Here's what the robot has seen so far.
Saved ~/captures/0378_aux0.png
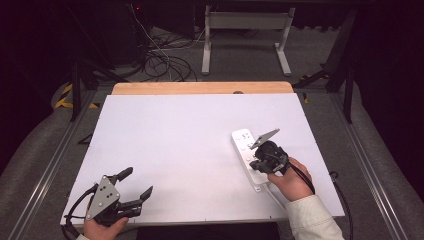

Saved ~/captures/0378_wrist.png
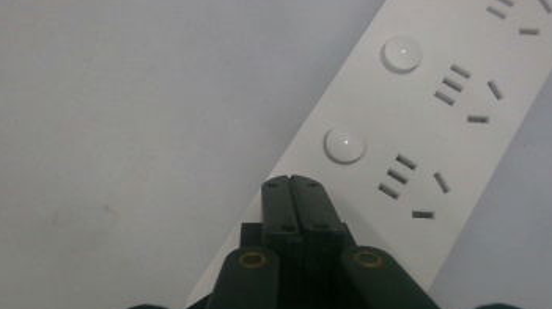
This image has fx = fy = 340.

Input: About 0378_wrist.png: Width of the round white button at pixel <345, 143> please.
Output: 0.015 meters.
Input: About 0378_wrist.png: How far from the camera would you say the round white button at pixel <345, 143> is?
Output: 0.123 meters.
